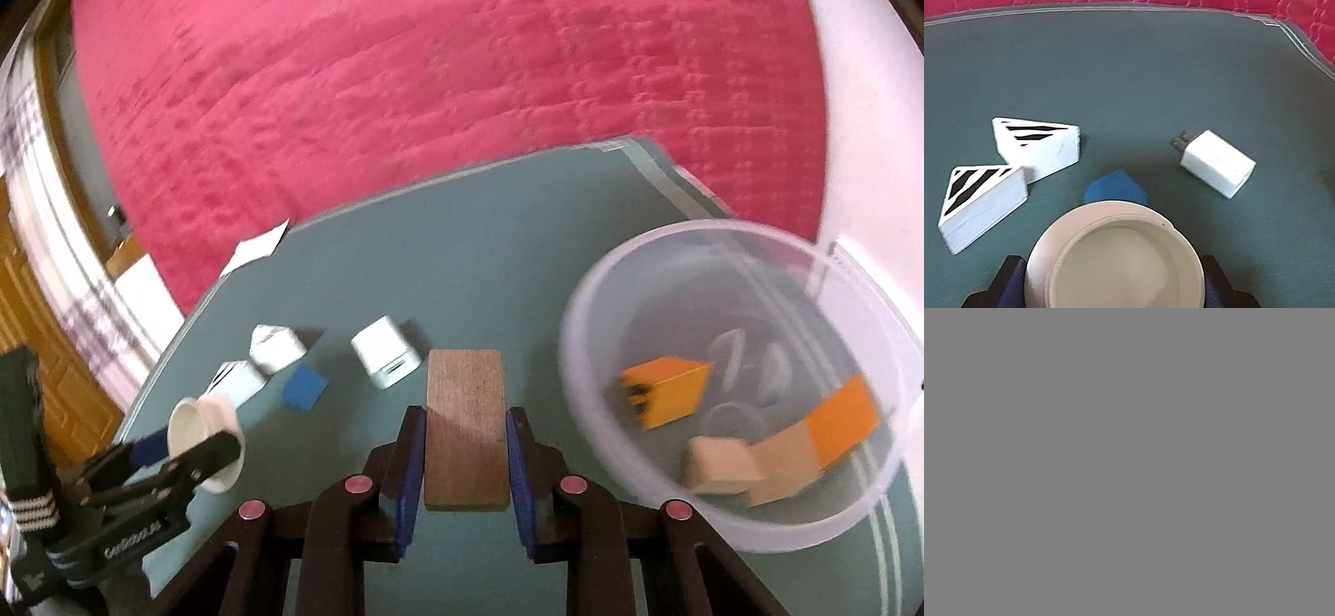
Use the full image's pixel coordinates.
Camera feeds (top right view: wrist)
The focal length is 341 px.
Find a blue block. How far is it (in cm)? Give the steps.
Pixel: (1115, 188)
Endpoints: (1087, 185), (1142, 187)
Apparent span = √((1142 - 1087)² + (187 - 185)²) = 55 px
Real span ≈ 3.3 cm
Distance = focal length × real span / apparent span = 341 × 3.3 / 55 = 20.5 cm
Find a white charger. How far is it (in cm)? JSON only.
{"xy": [1216, 164], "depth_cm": 21.4}
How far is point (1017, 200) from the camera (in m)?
0.20
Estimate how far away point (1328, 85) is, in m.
0.38
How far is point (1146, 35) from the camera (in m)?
0.41
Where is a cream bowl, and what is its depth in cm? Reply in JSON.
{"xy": [1120, 295], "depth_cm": 10.5}
